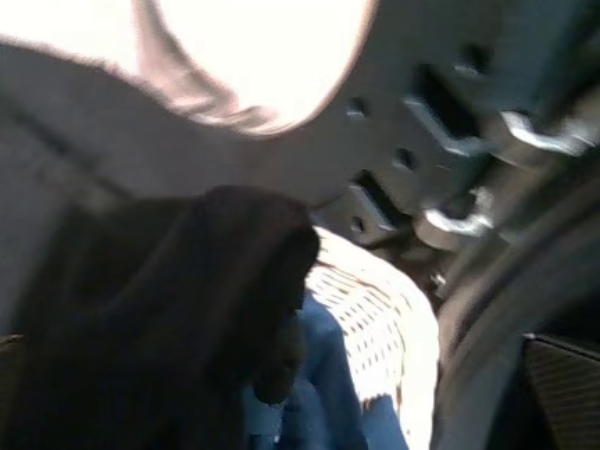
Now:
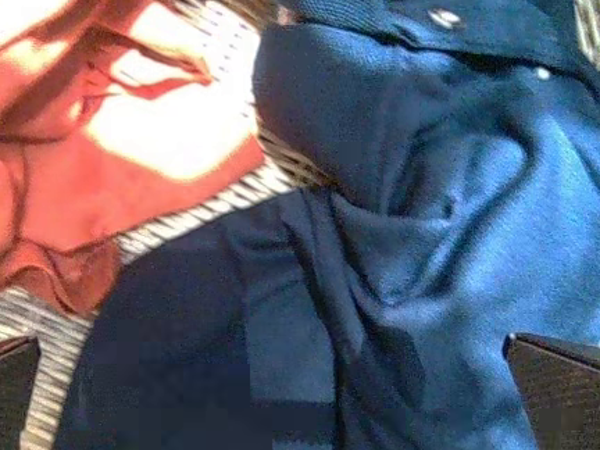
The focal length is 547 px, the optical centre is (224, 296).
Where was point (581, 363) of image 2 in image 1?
on the gripper
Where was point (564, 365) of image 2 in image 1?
on the gripper
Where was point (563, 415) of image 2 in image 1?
on the gripper
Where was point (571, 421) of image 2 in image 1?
on the gripper
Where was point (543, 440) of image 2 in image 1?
on the gripper
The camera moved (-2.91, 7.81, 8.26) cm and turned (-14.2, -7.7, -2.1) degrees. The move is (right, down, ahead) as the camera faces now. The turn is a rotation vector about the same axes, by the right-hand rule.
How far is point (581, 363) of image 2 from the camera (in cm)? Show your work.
Same point in image 1: it moves with the camera, so can't triangulate
Depth by eye ≈ 8.4 cm
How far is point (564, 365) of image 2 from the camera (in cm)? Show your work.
Same point in image 1: it moves with the camera, so can't triangulate
Depth by eye ≈ 8.8 cm
